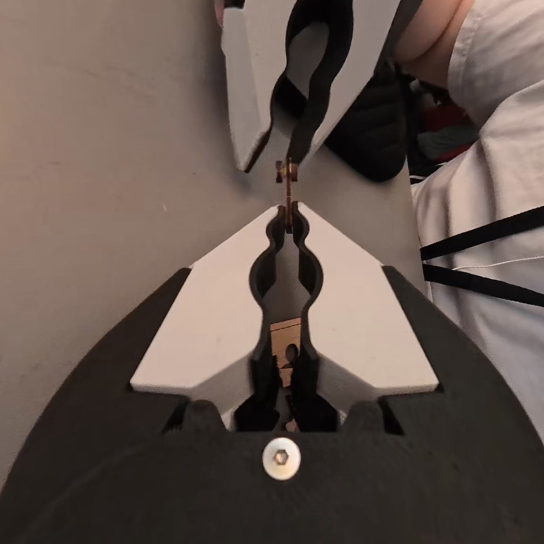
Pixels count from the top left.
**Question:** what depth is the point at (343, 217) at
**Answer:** 0.221 metres

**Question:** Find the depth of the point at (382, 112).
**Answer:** 0.242 metres

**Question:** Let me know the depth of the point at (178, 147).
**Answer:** 0.146 metres

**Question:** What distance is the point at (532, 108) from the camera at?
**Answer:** 0.256 metres

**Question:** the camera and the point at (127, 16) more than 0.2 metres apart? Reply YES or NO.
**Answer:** NO

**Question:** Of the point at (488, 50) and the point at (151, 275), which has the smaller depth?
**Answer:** the point at (151, 275)

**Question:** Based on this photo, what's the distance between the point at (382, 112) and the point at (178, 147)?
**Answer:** 0.180 metres

